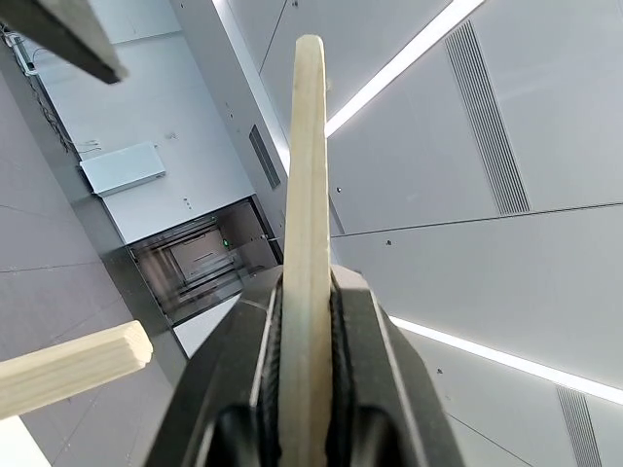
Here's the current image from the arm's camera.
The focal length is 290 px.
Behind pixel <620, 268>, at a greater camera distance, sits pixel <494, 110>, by 0.196 m.
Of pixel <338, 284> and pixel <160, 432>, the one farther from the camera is pixel <338, 284>.
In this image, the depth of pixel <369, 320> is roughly 0.067 m.
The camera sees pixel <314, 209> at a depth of 0.087 m.
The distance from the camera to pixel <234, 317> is 0.069 m.
